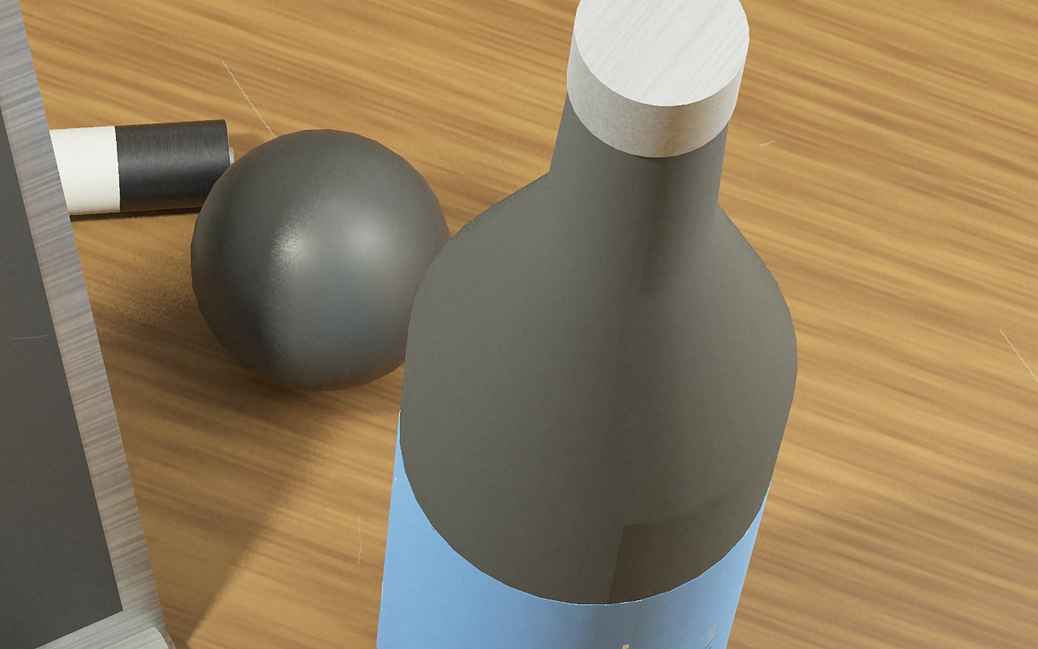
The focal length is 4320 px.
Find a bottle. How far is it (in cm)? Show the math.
Location: (596, 371)
Edge pixels: (412, 310), (797, 348)
Span in pixels = √((797 - 412)² + (348 - 310)²) = 387 px
Actual span ≈ 7.5 cm
Distance = focal length · actual span / span in pixels = 4320 · 7.5 / 387 = 83.7 cm
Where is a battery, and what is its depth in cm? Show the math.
Location: (140, 165)
Edge pixels: (140, 124), (146, 209)
Span in pixels = √((146 - 140)² + (209 - 124)²) = 85 px
Actual span ≈ 2.1 cm
Distance = focal length · actual span / span in pixels = 4320 · 2.1 / 85 = 106.7 cm
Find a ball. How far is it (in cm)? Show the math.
Location: (315, 258)
Edge pixels: (267, 379), (359, 134)
Span in pixels = √((359 - 267)² + (379 - 134)²) = 262 px
Actual span ≈ 6.1 cm
Distance = focal length · actual span / span in pixels = 4320 · 6.1 / 262 = 100.6 cm
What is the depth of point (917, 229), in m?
1.072
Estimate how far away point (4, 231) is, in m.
0.907
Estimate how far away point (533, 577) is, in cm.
84.5
